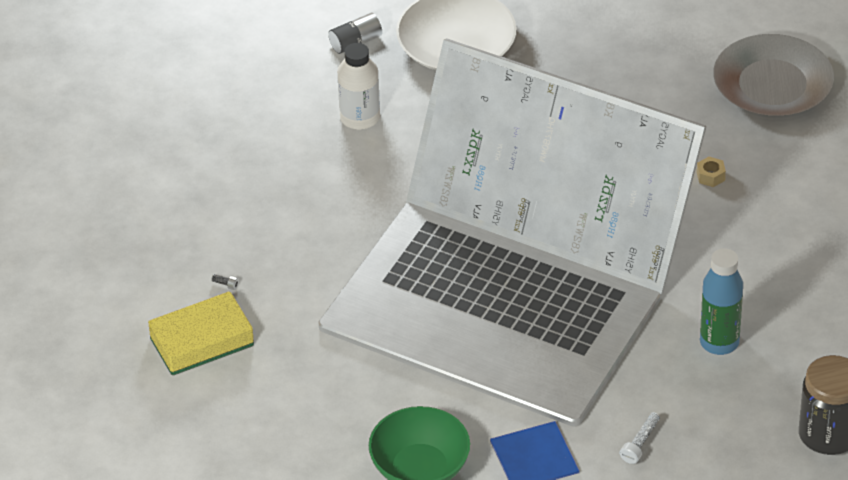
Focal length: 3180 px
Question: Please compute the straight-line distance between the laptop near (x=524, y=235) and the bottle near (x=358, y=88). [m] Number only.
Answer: 0.29

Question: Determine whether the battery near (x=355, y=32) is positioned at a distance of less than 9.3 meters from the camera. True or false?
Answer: True

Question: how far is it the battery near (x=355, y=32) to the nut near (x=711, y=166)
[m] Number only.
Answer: 0.49

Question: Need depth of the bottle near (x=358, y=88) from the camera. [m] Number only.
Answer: 3.88

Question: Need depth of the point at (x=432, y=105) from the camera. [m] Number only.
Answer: 3.78

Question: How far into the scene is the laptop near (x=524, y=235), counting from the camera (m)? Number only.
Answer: 3.77

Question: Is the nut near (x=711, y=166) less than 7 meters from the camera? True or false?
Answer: True

